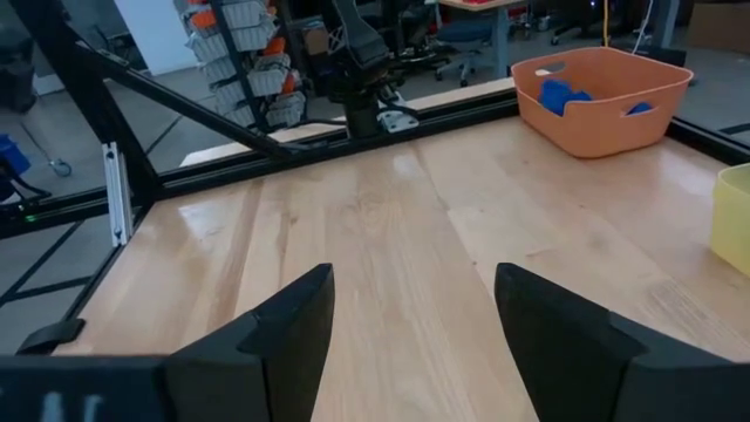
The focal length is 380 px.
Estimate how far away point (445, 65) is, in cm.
385.4
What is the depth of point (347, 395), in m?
0.271
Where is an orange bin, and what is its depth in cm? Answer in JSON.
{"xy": [626, 80], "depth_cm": 50.7}
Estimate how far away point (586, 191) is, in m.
0.409
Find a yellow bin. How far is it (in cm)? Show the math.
Location: (730, 235)
Edges: (730, 168), (730, 263)
Size in the image = 263 - 168 = 95 px
Actual size: about 7.4 cm
Depth = focal length * actual size / size in the image = 380 * 7.4 / 95 = 29.6 cm
